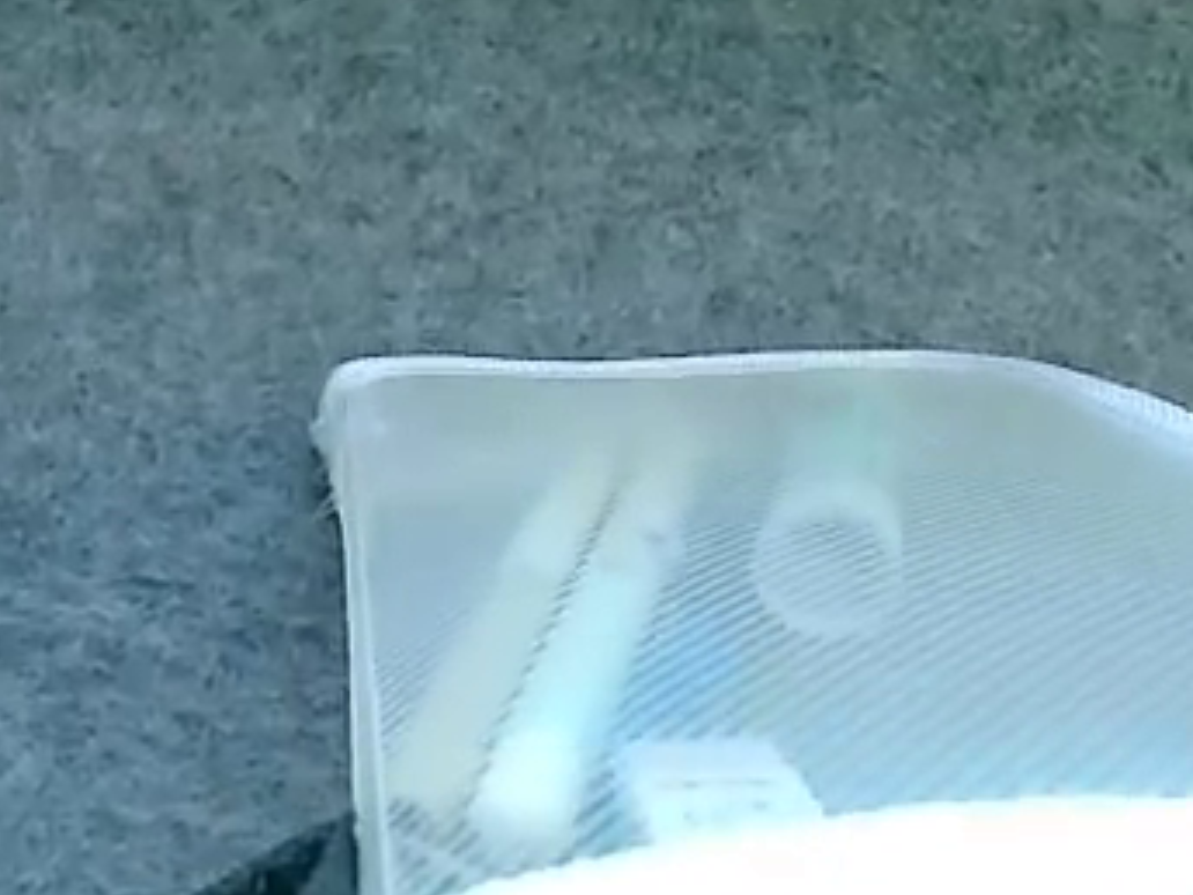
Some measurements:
Width of the small round cap near 827,546 greater than 5.4 cm? Return a boolean. false
How far away does the pouch near 931,640 sit from the point where this was shot? It's about 25.9 cm away.
If I'm looking through this camera, how far away is the small round cap near 827,546? It's about 26.8 cm away.
Please determine how far apart the pouch near 931,640 and the small round cap near 827,546 are. Somewhere around 2.4 cm.
